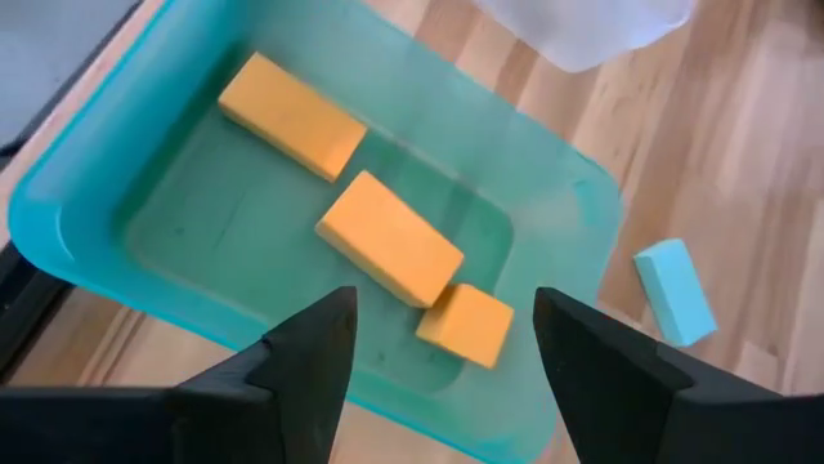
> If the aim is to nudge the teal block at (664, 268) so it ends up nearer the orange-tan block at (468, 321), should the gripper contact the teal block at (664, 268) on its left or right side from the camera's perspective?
right
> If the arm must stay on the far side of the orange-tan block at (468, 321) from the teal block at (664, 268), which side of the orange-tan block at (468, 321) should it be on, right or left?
left
